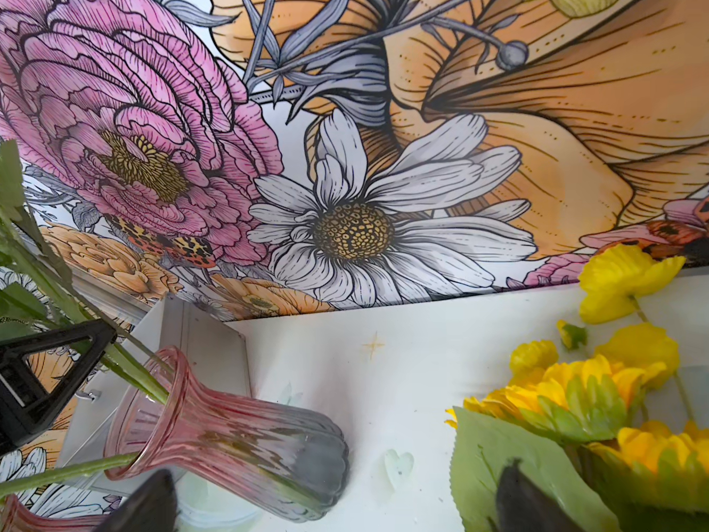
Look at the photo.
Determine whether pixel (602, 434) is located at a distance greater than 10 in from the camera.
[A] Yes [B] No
B
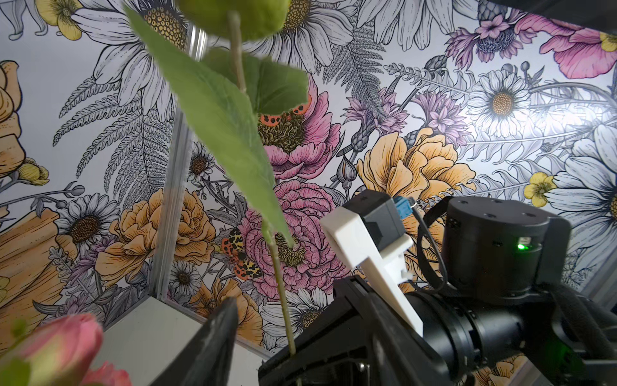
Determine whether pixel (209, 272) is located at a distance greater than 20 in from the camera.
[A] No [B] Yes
B
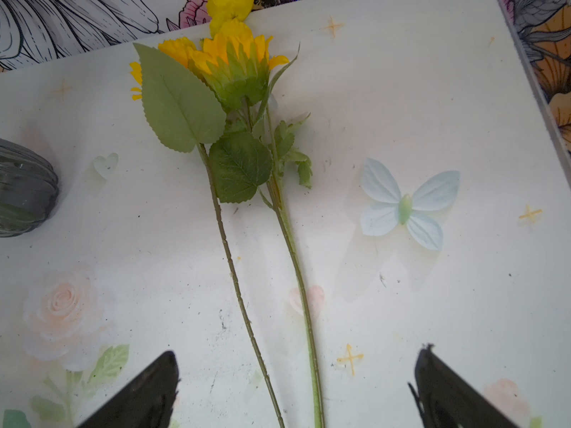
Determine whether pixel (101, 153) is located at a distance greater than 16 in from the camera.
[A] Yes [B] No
B
